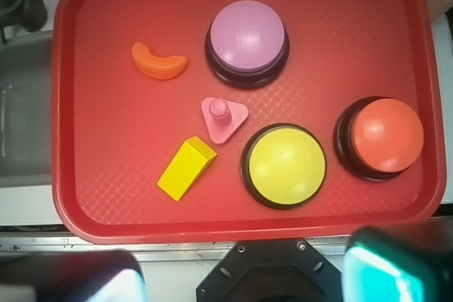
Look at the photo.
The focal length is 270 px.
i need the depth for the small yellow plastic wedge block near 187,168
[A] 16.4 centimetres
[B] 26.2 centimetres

B

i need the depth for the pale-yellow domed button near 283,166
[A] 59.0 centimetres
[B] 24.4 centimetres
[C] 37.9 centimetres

B

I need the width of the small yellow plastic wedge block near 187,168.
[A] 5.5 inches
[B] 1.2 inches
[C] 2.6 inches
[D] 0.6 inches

B

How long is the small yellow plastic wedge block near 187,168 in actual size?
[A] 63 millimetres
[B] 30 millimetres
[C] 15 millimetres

A

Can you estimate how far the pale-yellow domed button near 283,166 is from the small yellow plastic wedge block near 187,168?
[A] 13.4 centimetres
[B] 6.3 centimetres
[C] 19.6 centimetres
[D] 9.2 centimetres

D

